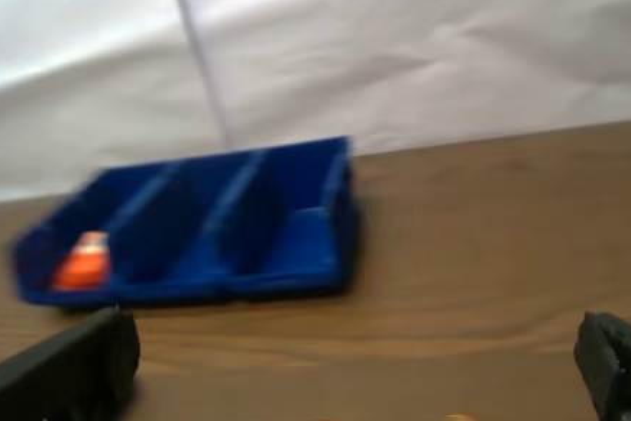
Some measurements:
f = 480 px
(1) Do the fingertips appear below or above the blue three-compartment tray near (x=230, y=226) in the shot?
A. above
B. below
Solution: B
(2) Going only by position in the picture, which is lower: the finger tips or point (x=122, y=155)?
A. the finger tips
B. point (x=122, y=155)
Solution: A
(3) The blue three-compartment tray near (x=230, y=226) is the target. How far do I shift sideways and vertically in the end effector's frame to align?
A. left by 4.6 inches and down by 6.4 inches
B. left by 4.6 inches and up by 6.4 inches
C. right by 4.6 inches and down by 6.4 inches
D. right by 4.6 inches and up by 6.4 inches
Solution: A
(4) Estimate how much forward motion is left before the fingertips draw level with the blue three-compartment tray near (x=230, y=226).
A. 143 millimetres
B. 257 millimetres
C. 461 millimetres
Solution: B
